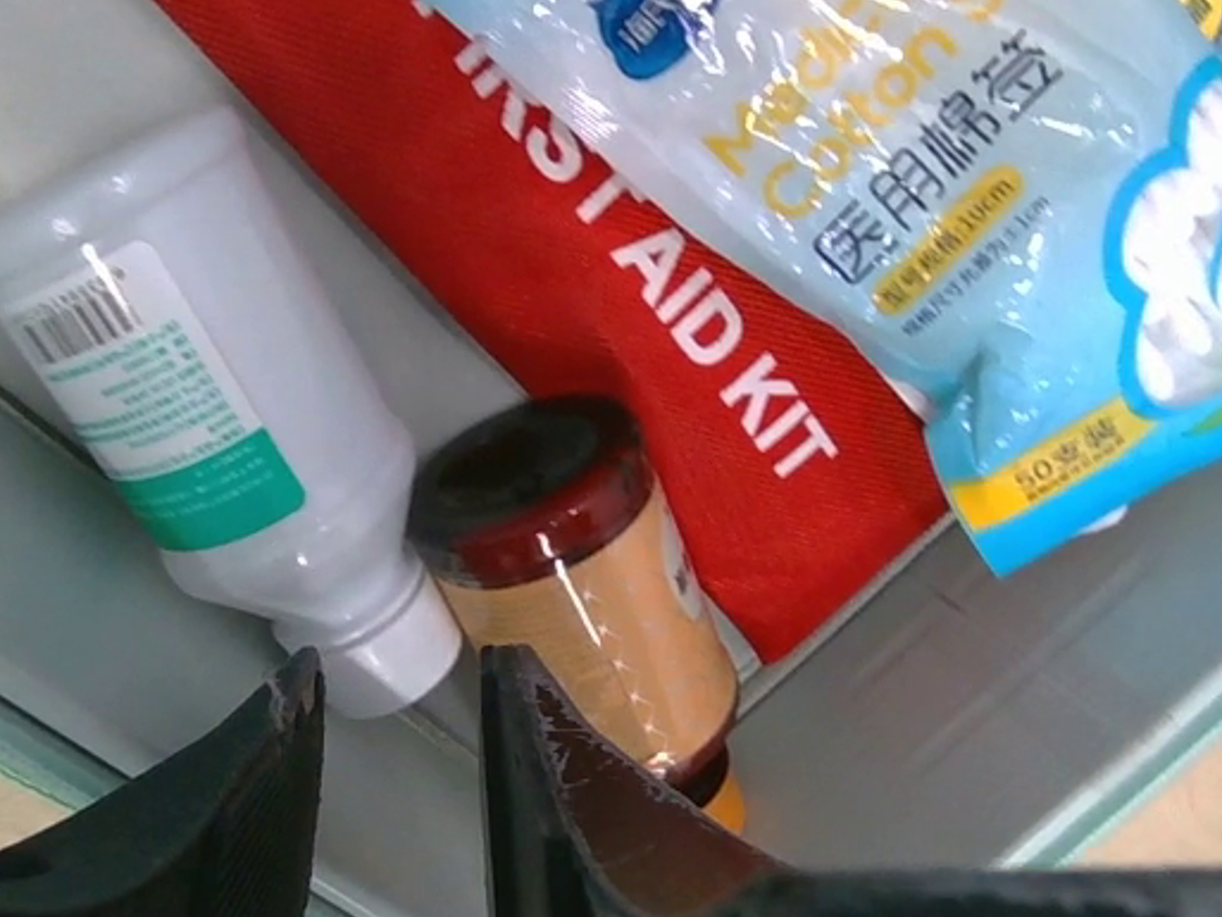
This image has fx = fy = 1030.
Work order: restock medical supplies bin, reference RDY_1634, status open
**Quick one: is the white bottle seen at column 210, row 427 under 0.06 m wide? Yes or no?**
Yes.

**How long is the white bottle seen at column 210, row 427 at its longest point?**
0.099 m.

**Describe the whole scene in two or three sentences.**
A pale grey bin holds a red pouch printed with white lettering, a blue and clear packet of medical cotton swabs, a white bottle with a green and white label, and a tan container with a dark lid. Two dark gripper fingers reach in from the bottom of the view.

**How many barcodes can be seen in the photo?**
There is one barcode visible.

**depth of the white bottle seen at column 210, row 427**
0.144 m.

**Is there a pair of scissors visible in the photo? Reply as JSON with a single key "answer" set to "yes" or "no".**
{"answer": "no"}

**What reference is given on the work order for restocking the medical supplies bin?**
RDY_1634

